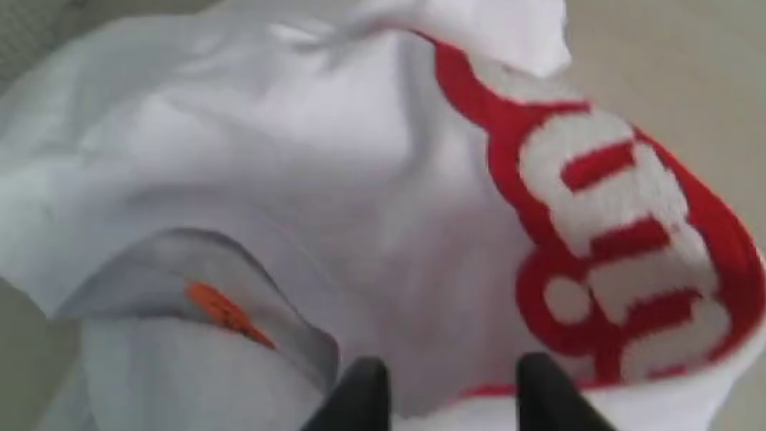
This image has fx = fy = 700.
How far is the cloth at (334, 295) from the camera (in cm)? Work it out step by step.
Actual size ≈ 23.6 cm
Edge pixels: (89, 413), (655, 143)
Size in pixels = √((655 − 89)² + (413 − 143)²) = 627 px
Distance from the camera = focal length × actual size / size in pixels = 700 × 23.6 / 627 = 26.3 cm
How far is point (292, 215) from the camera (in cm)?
28.9
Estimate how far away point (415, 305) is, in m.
0.293
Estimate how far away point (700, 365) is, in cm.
19.5
